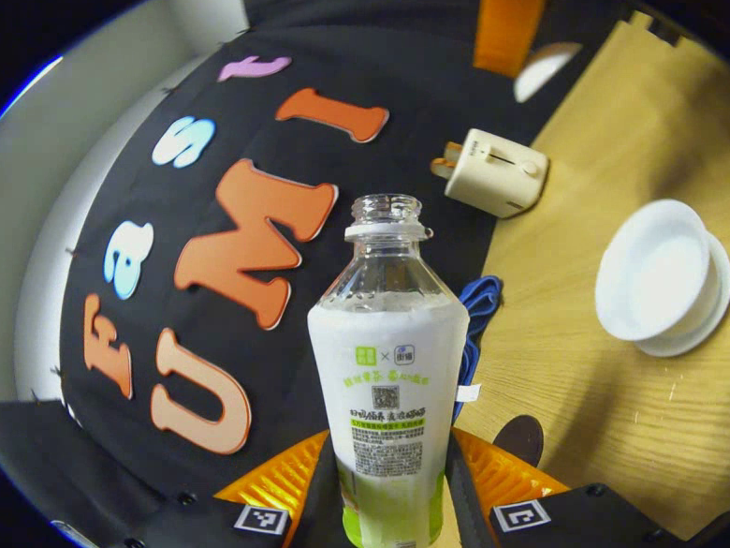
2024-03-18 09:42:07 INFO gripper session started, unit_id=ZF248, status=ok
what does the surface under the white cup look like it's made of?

it looks like wood, with a light brown grain.

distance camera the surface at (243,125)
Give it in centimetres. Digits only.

68.1

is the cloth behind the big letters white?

no, it's black.

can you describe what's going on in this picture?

a gripper with orange fingers is holding an open plastic bottle with a white and green label. behind it there's a black cloth with colorful letters spelling "fast umi", and a wooden surface with a white bowl-like cup on it. a small cream toaster-shaped thing and some bunched-up blue material are nearby too.

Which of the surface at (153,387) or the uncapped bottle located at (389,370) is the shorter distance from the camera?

uncapped bottle located at (389,370)

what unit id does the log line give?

ZF248

